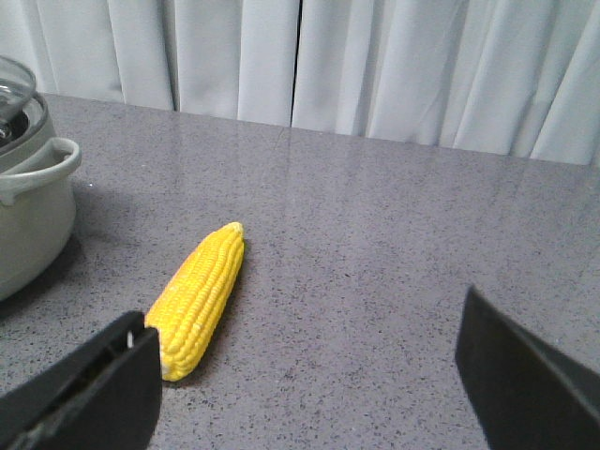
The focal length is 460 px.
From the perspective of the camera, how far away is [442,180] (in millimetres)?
649

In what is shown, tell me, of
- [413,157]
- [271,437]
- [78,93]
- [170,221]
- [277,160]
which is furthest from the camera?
[78,93]

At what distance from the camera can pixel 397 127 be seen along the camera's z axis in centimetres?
74.3

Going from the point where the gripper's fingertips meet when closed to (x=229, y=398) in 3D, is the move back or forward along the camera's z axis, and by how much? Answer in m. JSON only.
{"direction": "forward", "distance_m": 0.216}

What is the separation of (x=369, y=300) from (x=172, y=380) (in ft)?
0.622

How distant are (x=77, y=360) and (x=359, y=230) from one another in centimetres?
45.4

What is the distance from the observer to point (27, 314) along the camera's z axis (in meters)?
0.381

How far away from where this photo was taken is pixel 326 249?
490 mm

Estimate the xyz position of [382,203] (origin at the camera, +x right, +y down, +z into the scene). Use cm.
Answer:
(10.7, -1.3, 58.0)

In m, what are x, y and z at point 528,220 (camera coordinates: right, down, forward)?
(0.287, 0.008, 0.578)

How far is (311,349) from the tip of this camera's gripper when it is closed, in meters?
0.272

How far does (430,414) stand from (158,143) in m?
0.506

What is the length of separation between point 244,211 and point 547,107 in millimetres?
497

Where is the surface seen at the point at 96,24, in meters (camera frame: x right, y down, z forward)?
(-0.313, -0.295, 0.725)

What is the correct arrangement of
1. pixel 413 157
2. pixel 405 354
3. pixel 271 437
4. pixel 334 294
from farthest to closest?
pixel 413 157 → pixel 334 294 → pixel 405 354 → pixel 271 437

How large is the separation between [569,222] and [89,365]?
62.7 centimetres

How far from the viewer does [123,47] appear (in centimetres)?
73.2

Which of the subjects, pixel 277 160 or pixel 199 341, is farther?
pixel 277 160

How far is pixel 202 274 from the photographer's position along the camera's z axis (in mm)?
372

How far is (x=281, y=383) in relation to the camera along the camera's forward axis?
0.347 metres

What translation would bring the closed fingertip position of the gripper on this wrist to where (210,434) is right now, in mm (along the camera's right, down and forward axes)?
(-61, 115, 193)

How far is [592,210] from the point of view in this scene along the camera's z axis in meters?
0.616

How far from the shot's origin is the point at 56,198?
0.390m

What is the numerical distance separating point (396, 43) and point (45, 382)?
67.6 centimetres

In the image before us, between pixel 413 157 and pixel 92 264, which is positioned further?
pixel 413 157

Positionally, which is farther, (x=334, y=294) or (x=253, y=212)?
(x=253, y=212)

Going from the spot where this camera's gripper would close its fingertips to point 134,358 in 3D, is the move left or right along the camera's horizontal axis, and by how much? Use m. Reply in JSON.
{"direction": "left", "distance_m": 0.039}
